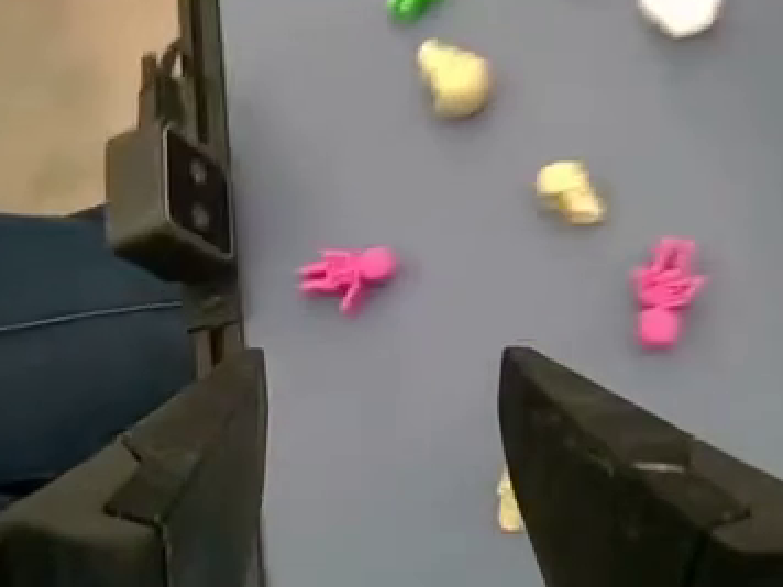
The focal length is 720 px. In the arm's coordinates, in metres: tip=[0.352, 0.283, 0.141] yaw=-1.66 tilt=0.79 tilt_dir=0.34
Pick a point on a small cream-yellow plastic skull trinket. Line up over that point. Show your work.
Small cream-yellow plastic skull trinket: at (568, 194)
Where the gripper would land: (522, 458)
Error right in the image: about 0.024 m
Error up in the image: about 0.083 m
Image right, in the arm's axes = (cos(yaw), sin(yaw)) = (cos(-1.66), sin(-1.66)) = (-0.089, -0.996)
Image up, in the arm's axes = (-sin(yaw), cos(yaw)) = (0.996, -0.089)
Move = error right * image right + error up * image up = 0.024 * (-0.089, -0.996) + 0.083 * (0.996, -0.089) = (0.081, -0.031) m
Target = tip + move = (0.352, 0.283) + (0.081, -0.031) = (0.433, 0.252) m
Distance to move = sqrt(0.081^2 + (-0.031)^2) = 0.087 m
Already lined up (within 0.02 m)? 0.087 >= 0.02, so no
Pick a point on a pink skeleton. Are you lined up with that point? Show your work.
Pink skeleton: at (665, 282)
Where the gripper would land: (522, 458)
Error right in the image: about 0.049 m
Error up in the image: about 0.051 m
Image right, in the arm's axes = (cos(yaw), sin(yaw)) = (cos(-1.66), sin(-1.66)) = (-0.089, -0.996)
Image up, in the arm's axes = (-sin(yaw), cos(yaw)) = (0.996, -0.089)
Move = error right * image right + error up * image up = 0.049 * (-0.089, -0.996) + 0.051 * (0.996, -0.089) = (0.046, -0.053) m
Target = tip + move = (0.352, 0.283) + (0.046, -0.053) = (0.398, 0.230) m
Distance to move = sqrt(0.046^2 + (-0.053)^2) = 0.070 m
Lined up (within 0.02 m)? 0.070 >= 0.02, so no
